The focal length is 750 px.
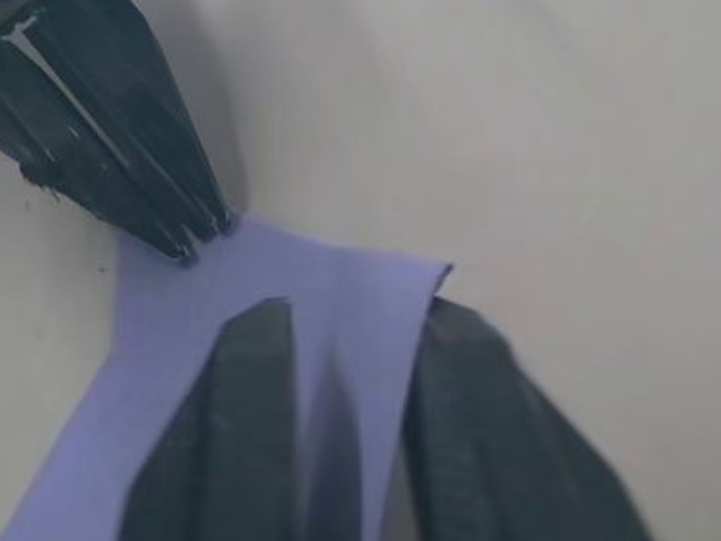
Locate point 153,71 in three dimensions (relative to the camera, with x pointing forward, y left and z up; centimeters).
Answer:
(13.4, 3.8, 3.7)

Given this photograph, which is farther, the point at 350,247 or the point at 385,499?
the point at 350,247

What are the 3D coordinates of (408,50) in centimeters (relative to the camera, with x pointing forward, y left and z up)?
(15.3, -1.0, 4.5)

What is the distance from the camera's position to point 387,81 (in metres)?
0.150

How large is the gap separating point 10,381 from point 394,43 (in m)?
0.102

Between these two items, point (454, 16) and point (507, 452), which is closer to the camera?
point (507, 452)

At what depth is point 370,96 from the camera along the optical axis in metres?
0.148

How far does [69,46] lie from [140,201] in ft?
0.106

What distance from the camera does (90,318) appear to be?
140 millimetres

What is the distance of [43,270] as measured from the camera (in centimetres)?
14.8

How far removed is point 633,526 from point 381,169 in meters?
0.083

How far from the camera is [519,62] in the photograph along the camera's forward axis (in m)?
0.146

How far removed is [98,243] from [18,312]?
0.021 m

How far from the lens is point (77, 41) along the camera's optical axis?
13.3 centimetres

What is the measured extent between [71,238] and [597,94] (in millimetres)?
106

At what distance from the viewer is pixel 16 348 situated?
0.139 m

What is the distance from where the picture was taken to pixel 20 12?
132mm

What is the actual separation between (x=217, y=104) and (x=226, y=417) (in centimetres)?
9.9

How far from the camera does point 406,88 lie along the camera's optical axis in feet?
0.485

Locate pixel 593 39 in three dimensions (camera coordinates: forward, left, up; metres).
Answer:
(0.146, -0.044, 0.044)
